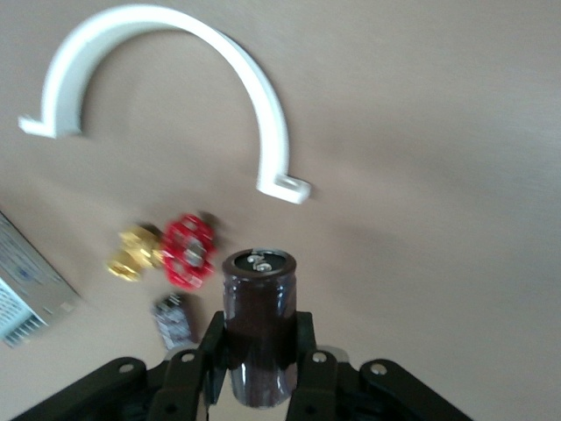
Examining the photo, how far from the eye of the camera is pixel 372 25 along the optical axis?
0.627 feet

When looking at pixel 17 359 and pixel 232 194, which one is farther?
pixel 17 359

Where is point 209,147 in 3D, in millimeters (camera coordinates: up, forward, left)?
(46, 235, 51)

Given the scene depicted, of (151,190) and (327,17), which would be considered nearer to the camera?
(327,17)

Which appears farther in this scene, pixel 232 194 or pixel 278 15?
pixel 232 194

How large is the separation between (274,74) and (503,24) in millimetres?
127

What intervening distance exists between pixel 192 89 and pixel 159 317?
0.175 metres

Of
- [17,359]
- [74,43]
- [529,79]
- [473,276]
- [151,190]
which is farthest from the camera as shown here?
[17,359]

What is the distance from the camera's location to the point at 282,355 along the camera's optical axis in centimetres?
13.6

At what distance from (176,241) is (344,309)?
0.134 m

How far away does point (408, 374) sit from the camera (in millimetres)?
108

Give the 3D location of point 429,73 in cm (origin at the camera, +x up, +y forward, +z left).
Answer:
(8.1, 19.4, -8.4)

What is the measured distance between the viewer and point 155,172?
251 millimetres

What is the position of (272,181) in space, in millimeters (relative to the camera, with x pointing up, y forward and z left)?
(21, 212, 7)

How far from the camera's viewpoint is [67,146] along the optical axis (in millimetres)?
258

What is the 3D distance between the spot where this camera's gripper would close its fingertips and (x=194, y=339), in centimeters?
14.0

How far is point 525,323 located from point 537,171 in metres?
0.110

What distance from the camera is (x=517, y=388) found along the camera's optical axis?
25.6 centimetres

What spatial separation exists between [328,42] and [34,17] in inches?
7.82

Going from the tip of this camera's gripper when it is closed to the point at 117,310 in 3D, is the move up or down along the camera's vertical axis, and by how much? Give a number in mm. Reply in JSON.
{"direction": "down", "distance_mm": 25}

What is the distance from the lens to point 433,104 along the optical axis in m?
0.199

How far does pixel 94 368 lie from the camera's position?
1.132ft

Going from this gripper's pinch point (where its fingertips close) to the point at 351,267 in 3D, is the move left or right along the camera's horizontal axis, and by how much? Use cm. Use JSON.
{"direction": "right", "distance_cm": 6.0}

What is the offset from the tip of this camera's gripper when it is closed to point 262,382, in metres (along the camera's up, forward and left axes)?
(-0.005, -0.029, -0.002)

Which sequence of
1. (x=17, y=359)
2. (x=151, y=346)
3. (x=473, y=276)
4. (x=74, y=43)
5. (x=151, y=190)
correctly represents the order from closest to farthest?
1. (x=74, y=43)
2. (x=473, y=276)
3. (x=151, y=190)
4. (x=151, y=346)
5. (x=17, y=359)

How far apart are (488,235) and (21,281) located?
0.357 meters

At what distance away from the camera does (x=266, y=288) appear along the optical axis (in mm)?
125
